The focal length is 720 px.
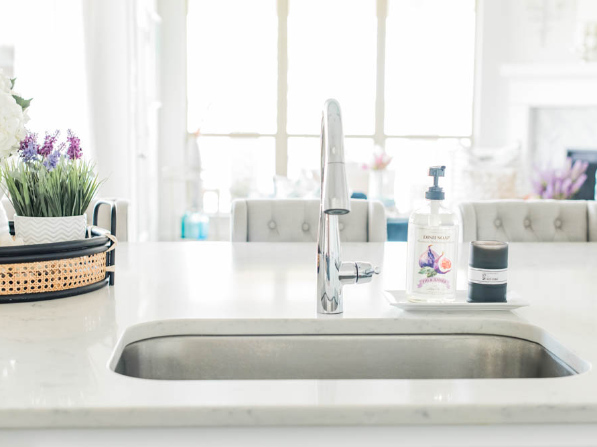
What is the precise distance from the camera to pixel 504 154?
6.21 m

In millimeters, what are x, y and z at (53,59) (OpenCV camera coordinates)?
(-1415, -950, 4185)

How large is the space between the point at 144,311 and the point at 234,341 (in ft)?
0.53

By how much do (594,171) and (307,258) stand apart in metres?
5.13

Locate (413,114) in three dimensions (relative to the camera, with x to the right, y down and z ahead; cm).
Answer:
(112, -107, 702)

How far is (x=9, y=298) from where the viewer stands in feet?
3.86

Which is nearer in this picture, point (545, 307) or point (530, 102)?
point (545, 307)

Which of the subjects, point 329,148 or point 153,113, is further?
point 153,113

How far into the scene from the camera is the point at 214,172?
6964 millimetres

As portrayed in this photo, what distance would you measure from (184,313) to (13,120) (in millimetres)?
425

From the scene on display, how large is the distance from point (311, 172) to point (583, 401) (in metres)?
5.36

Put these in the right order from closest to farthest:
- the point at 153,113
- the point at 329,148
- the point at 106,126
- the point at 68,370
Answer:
the point at 68,370, the point at 329,148, the point at 106,126, the point at 153,113

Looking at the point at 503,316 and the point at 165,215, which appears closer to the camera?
the point at 503,316

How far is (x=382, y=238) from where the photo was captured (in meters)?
2.25

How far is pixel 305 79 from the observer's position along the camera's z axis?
6988 mm

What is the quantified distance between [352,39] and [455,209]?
14.7ft

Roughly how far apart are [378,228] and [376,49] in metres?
5.03

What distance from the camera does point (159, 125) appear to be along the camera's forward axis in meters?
6.86

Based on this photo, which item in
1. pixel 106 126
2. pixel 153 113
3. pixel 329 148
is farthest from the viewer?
pixel 153 113

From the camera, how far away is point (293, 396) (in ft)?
2.57

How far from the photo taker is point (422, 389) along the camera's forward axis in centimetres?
81

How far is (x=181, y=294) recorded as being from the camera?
1.27 meters

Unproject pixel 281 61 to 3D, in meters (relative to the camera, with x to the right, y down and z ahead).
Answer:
(-0.16, -1.56, 6.93)
